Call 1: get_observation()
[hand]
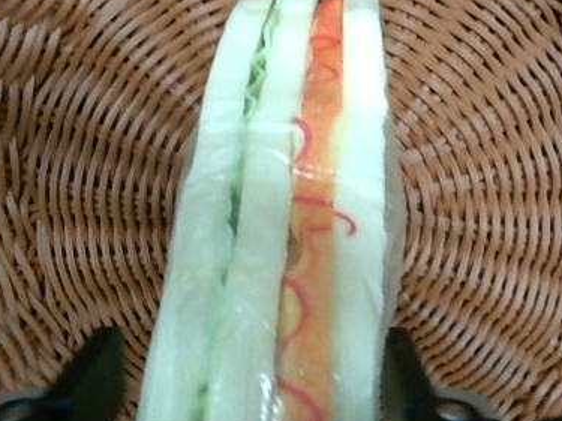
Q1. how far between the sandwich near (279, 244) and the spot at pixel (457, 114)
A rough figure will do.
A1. Approx. 11 centimetres.

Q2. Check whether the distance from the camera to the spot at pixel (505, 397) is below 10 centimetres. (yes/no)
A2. No.

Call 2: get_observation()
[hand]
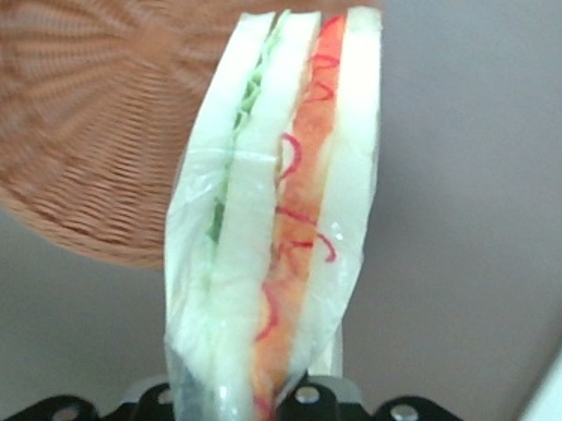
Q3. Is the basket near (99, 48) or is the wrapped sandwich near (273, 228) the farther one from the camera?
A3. The basket.

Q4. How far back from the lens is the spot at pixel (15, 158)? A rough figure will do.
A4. Approx. 41 centimetres.

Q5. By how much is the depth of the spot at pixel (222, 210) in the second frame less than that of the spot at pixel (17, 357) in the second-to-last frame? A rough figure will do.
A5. 8 centimetres.

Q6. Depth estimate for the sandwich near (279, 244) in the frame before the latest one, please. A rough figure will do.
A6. Approx. 13 centimetres.

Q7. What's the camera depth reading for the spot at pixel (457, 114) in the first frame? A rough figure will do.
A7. Approx. 21 centimetres.

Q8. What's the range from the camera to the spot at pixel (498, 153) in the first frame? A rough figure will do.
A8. Approx. 21 centimetres.

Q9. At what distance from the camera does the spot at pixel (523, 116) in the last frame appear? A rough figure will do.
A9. Approx. 39 centimetres.

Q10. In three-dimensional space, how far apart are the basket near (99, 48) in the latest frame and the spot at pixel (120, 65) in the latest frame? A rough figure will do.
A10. Approx. 2 centimetres.

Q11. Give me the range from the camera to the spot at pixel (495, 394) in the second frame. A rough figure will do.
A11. Approx. 45 centimetres.

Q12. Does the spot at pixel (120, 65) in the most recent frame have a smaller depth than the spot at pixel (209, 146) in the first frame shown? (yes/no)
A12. No.

